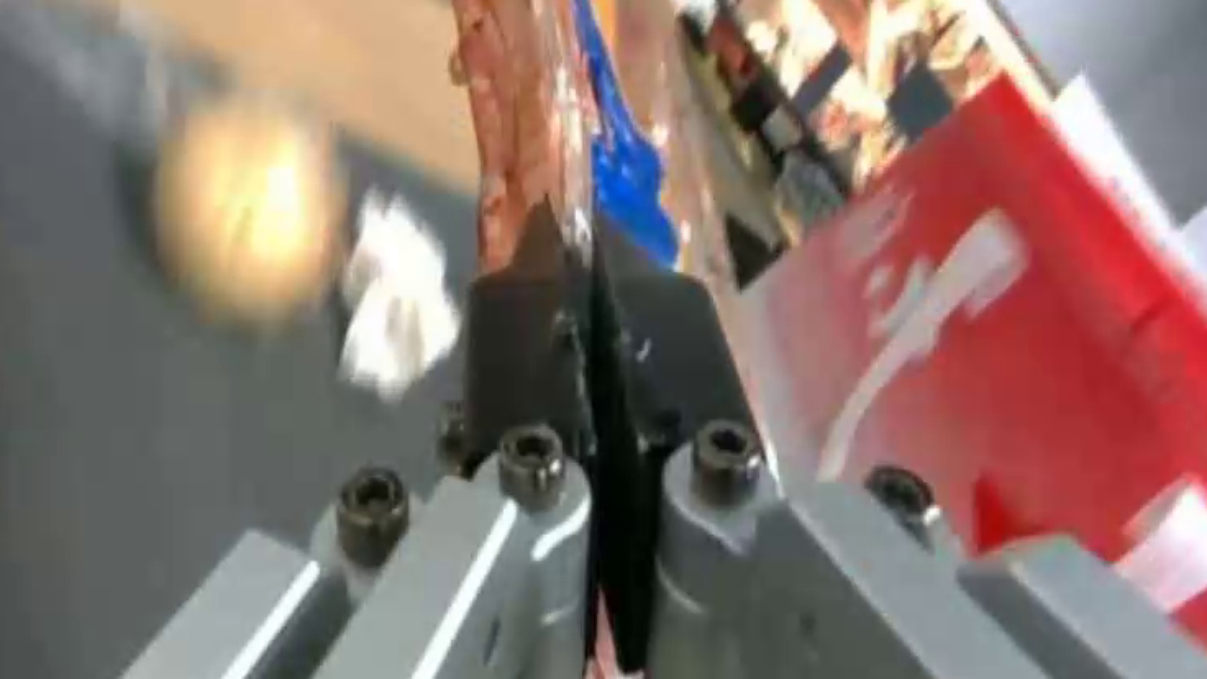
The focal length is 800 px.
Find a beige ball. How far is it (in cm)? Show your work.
Location: (250, 187)
Opposite edges: (155, 200), (339, 223)
Span in pixels = √((339 - 155)² + (223 - 200)²) = 185 px
Real span ≈ 7.8 cm
Distance from the camera = focal length × real span / span in pixels = 800 × 7.8 / 185 = 33.7 cm
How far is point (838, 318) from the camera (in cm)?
40.8
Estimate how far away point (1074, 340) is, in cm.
30.9
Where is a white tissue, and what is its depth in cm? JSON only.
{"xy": [402, 330], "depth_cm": 39.1}
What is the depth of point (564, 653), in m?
0.10
